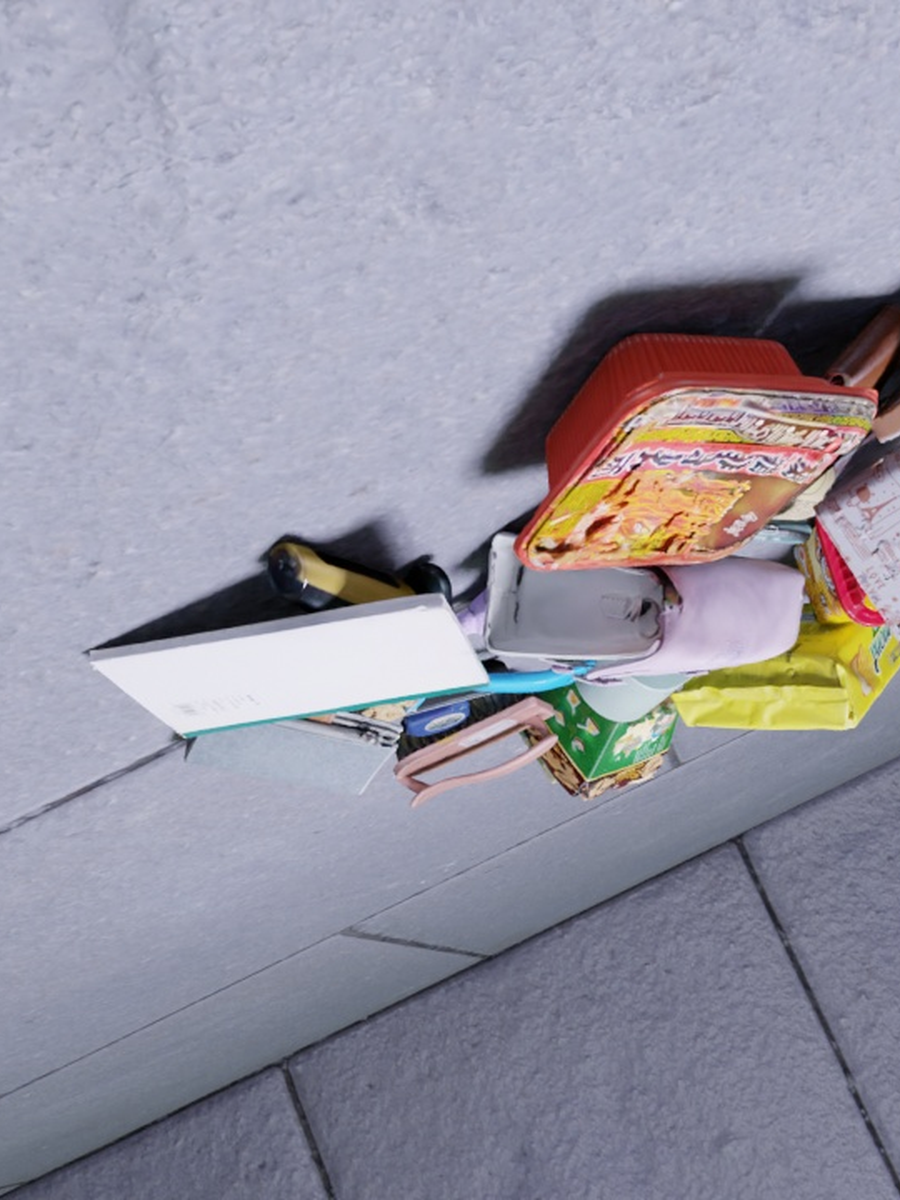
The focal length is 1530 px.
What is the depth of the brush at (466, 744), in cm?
131.0
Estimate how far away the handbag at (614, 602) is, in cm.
105.0
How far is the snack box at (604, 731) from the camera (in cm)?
136.8
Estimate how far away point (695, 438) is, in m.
0.833
